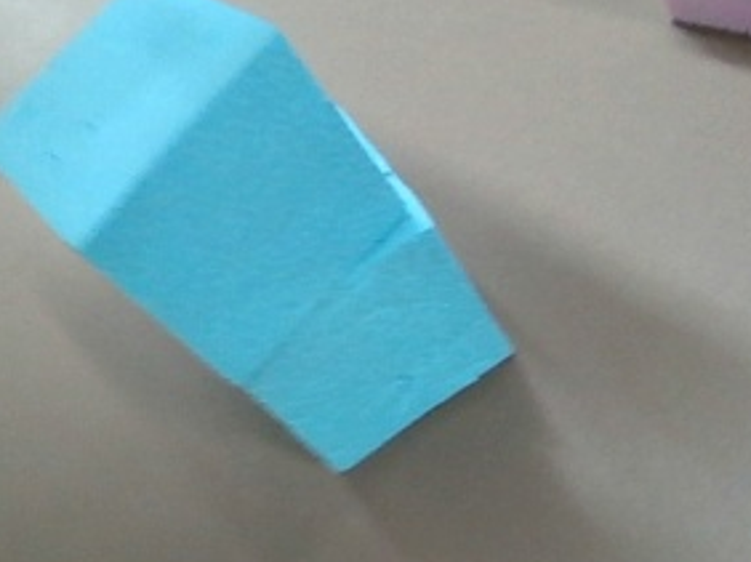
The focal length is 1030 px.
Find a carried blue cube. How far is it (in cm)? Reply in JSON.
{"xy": [174, 142], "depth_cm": 19.7}
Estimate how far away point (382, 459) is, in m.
0.288
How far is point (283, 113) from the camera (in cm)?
20.5
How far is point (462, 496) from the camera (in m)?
0.271
